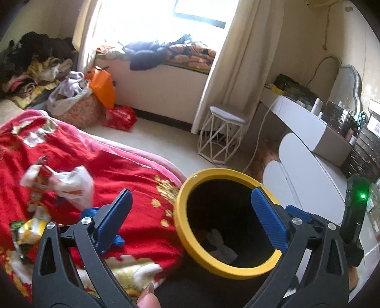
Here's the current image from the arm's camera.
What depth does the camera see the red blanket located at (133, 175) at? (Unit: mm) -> 293 mm.
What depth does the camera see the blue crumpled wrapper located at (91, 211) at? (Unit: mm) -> 167 mm.
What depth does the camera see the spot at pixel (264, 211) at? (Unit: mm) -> 86 mm.
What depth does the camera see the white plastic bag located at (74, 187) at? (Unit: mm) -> 164 mm.
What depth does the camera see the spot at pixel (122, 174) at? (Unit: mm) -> 289 mm.
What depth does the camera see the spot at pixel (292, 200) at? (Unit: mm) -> 501 mm.
